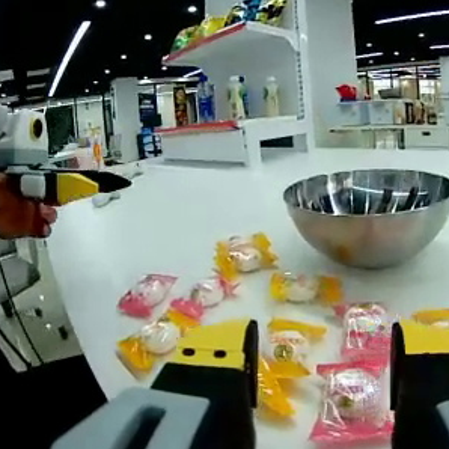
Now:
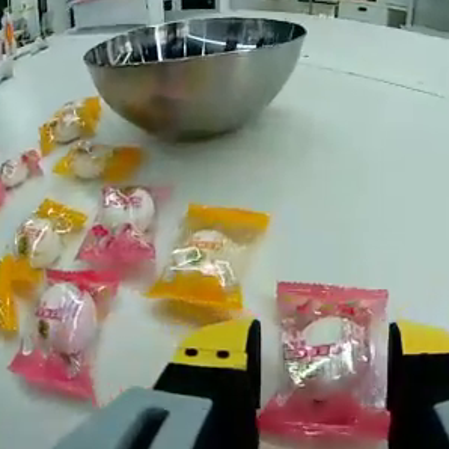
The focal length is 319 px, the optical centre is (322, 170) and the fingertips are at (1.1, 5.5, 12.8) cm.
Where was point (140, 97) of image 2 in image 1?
[348, 240]
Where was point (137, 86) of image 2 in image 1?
[344, 232]
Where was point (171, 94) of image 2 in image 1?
[373, 238]
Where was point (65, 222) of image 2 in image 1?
[303, 333]
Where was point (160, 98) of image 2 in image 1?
[364, 241]
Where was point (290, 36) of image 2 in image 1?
[440, 187]
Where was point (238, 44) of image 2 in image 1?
[394, 192]
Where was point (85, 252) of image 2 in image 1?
[347, 349]
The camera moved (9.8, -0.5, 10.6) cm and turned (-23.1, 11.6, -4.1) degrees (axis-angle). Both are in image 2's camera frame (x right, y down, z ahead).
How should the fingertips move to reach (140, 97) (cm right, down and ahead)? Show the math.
Same point in image 1: (348, 240)
Lens distortion: too large to triangulate
Depth by eye ≈ 18.4 cm
Right of the camera ≈ -12.2 cm
Down from the camera ≈ -4.9 cm
Offset = (right, down, depth) - fingertips = (-12.2, -4.9, 18.4) - (1.1, 5.5, 12.8) = (-13.3, -10.4, 5.6) cm
Between the fingers? no
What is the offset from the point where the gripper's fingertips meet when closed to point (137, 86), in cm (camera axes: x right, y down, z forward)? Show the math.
Same point in image 1: (344, 232)
Lens distortion: too large to triangulate
Depth by eye ≈ 17.6 cm
Right of the camera ≈ -12.0 cm
Down from the camera ≈ -5.4 cm
Offset = (right, down, depth) - fingertips = (-12.0, -5.4, 17.6) - (1.1, 5.5, 12.8) = (-13.1, -10.9, 4.8) cm
Between the fingers? no
